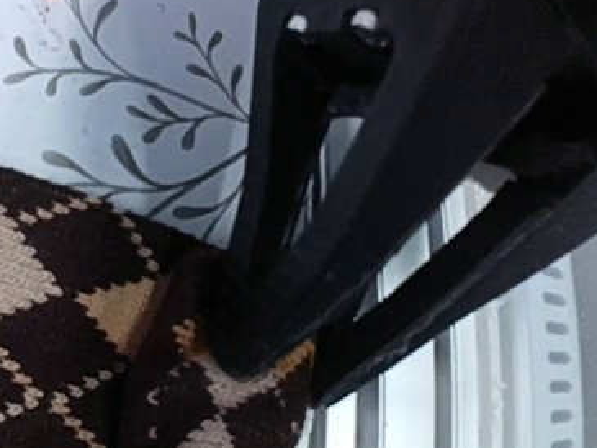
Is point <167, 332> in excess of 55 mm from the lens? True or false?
True.
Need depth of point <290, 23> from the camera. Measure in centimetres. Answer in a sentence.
In this image, the depth of point <290, 23> is roughly 10.7 cm.
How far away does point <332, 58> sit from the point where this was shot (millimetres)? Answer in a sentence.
The camera is separated from point <332, 58> by 111 mm.
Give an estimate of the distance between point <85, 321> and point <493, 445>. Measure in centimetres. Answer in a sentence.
As the crow flies, point <85, 321> to point <493, 445> is 12.8 cm.
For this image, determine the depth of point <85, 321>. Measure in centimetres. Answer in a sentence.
The range from the camera to point <85, 321> is 9.3 cm.
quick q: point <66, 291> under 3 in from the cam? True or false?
False.
